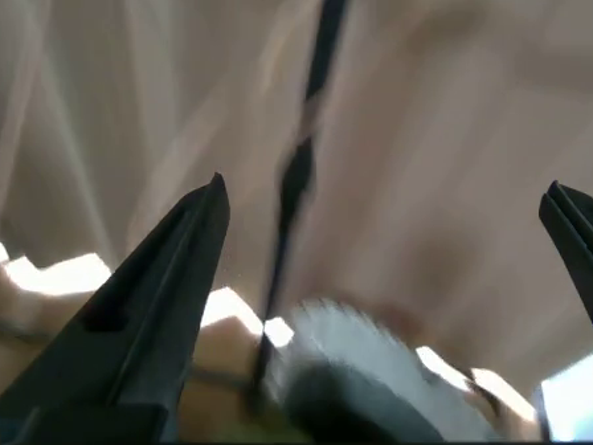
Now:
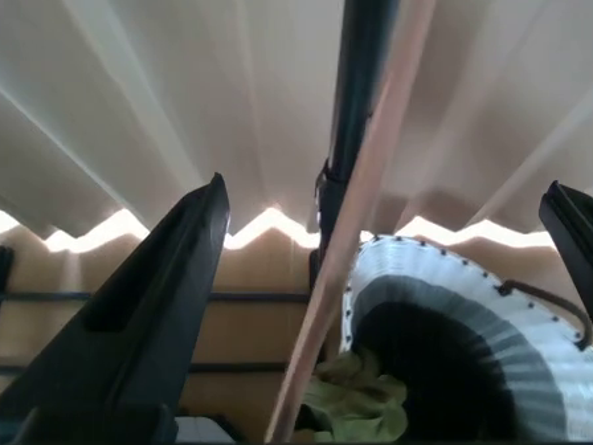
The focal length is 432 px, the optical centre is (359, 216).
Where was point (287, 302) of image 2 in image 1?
[232, 391]
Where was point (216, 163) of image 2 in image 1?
hidden
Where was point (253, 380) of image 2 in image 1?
out of view
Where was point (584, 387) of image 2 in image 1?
out of view
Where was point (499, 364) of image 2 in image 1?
out of view
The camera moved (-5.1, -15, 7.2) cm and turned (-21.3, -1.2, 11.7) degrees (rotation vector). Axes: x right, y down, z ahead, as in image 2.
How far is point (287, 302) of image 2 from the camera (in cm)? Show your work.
In image 1: (232, 391)
Lens distortion: small
Corrected for the turn = (232, 391) rotated by (21.3, 1.2, -11.7) degrees = (271, 241)
Disparity in y = 241 - 302 = -61 px
Pixels from centre = 241 - 216 = 25 px
Depth = (focal length × move down - pixels from centre × move ahead) / disparity = (432 × (-15) - 25 × 7.2) / (-61) = (-6480 - 180) / (-61) = -6660 / (-61) = 109.2 cm
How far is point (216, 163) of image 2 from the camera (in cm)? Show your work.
In image 1: hidden, so can't triangulate
Estimated depth ≈ 75.5 cm
